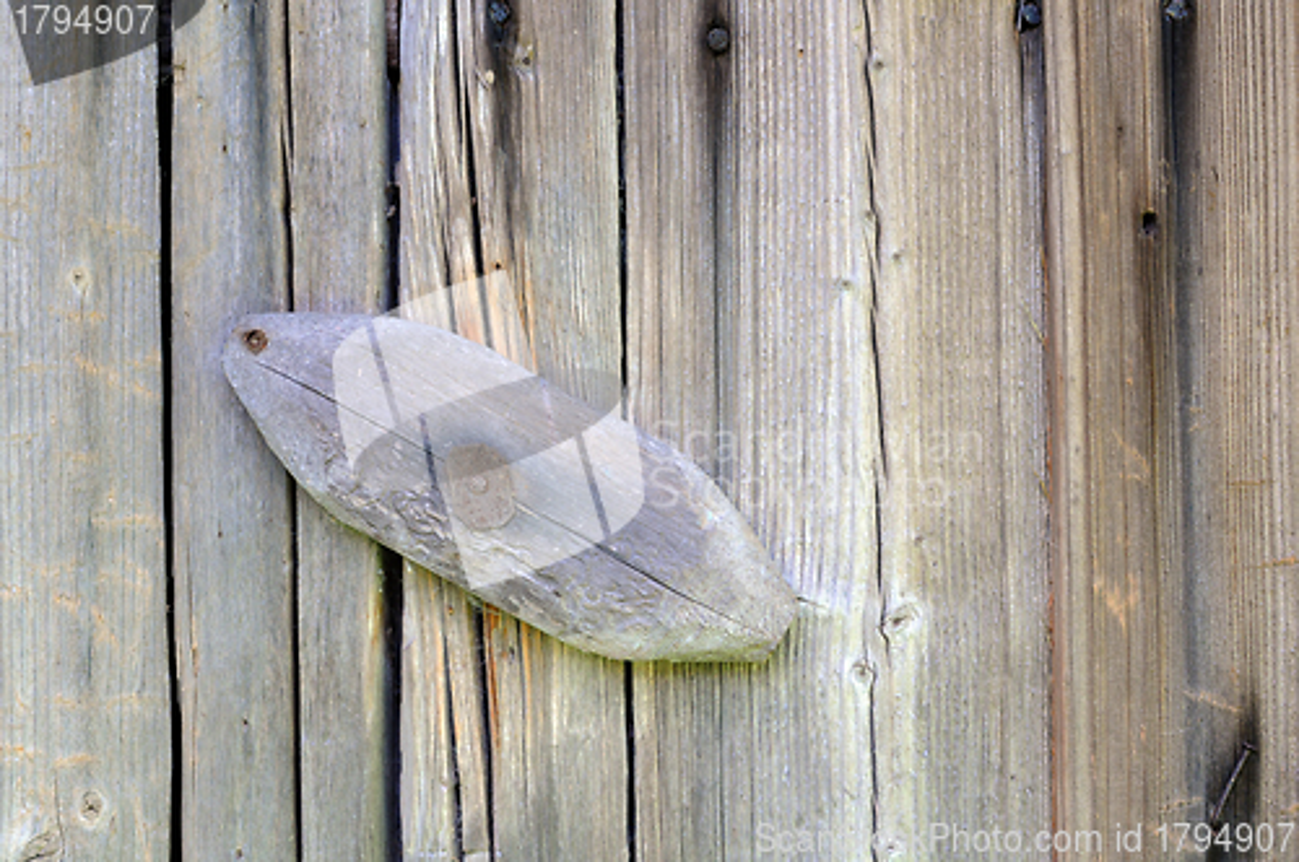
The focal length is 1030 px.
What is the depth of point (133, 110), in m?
0.384
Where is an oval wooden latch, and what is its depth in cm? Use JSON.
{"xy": [510, 486], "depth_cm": 36.1}
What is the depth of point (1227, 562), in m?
0.389
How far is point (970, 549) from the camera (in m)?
0.389
